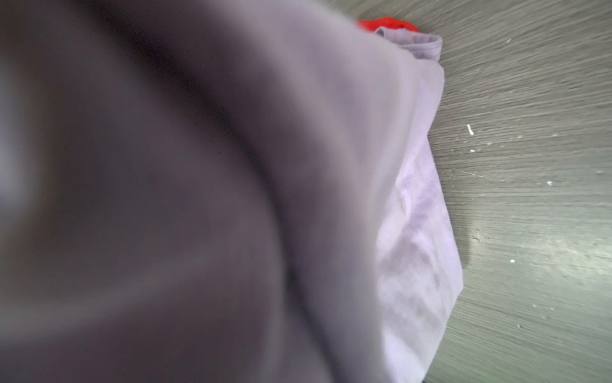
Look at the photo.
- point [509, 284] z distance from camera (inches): 8
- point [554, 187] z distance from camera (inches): 6
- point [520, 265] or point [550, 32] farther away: point [520, 265]
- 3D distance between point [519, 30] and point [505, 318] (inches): 9
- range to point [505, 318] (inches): 8
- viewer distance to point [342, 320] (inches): 3
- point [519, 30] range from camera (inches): 6
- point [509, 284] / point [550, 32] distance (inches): 8
